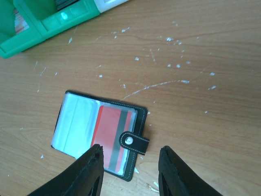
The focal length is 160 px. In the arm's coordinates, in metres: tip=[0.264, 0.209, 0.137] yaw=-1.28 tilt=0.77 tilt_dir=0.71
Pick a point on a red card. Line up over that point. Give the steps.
Red card: at (110, 130)
Going straight down, the gripper lands at: (169, 139)
Offset right in the image ≈ -0.083 m
Offset up in the image ≈ 0.012 m
Image right, in the arm's axes = (cos(yaw), sin(yaw)) = (cos(-1.28), sin(-1.28)) = (0.287, -0.958)
Image up, in the arm's axes = (-sin(yaw), cos(yaw)) = (0.958, 0.287)
Move = offset right * image right + offset up * image up = -0.083 * (0.287, -0.958) + 0.012 * (0.958, 0.287) = (-0.012, 0.083) m
Goal = tip + move = (0.264, 0.209) + (-0.012, 0.083) = (0.252, 0.292) m
Distance to move = sqrt((-0.012)^2 + 0.083^2) = 0.084 m
Lined up before moving (within 0.02 m)? 0.084 >= 0.02, so no
